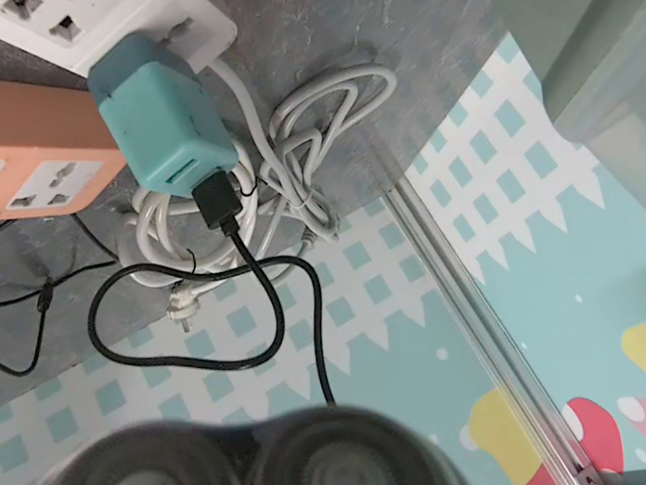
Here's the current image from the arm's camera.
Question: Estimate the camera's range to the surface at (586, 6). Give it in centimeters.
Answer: The distance between the lens and the surface at (586, 6) is 25.7 cm.

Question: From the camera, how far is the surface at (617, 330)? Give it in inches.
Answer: The camera is separated from the surface at (617, 330) by 26.7 in.

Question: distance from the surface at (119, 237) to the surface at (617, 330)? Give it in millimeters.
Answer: The segment joining the surface at (119, 237) and the surface at (617, 330) has a length of 521 mm.

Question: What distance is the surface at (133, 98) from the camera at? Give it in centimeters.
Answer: The surface at (133, 98) appears at a camera distance of 19.5 cm.

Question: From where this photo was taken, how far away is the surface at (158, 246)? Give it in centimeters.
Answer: From the viewpoint of this photo, the surface at (158, 246) is 40.7 cm away.

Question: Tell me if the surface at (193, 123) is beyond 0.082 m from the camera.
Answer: yes

